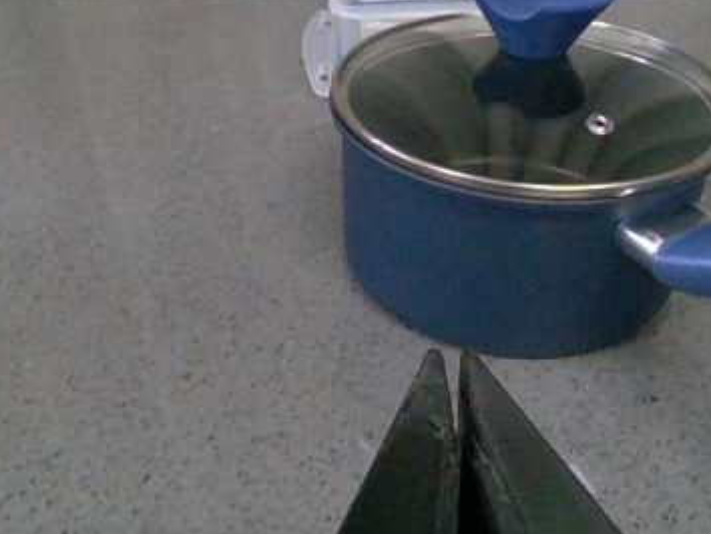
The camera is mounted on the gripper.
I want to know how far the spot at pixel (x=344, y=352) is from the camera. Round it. 35 centimetres.
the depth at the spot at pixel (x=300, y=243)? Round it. Its depth is about 41 centimetres.
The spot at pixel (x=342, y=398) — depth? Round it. 32 centimetres or so.
